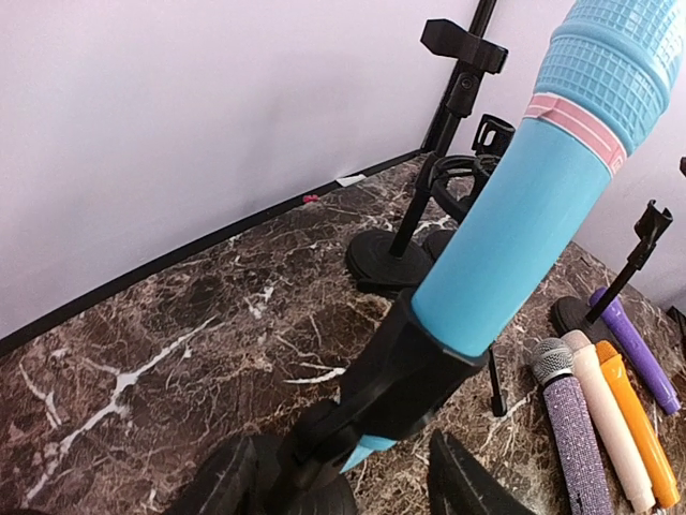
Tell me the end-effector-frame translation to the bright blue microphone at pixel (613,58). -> Right 7.5 cm, up 10.9 cm, forward 2.5 cm
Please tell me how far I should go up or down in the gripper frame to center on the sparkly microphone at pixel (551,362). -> Down 14.4 cm
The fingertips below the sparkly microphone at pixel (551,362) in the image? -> Yes
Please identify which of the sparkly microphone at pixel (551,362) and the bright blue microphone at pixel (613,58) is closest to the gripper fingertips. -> The bright blue microphone
